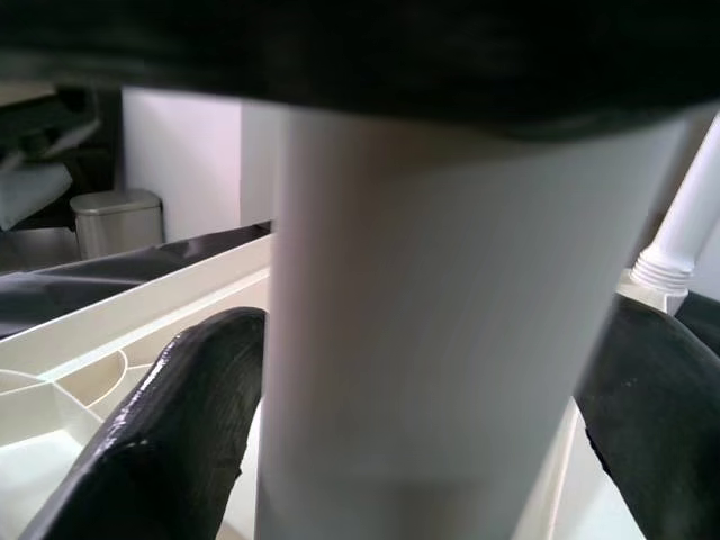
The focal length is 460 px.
### Work out how far pixel (664, 394) is from pixel (413, 500). [cm] Use a full sentence.
The distance from pixel (664, 394) to pixel (413, 500) is 3.9 cm.

### How far from the camera would you say pixel (664, 394) is? [cm] Use a full sentence.
The range from the camera to pixel (664, 394) is 6.5 cm.

### Estimate depth: pixel (642, 345). [cm] Use a full sentence.
From where the picture was taken, pixel (642, 345) is about 7.0 cm away.

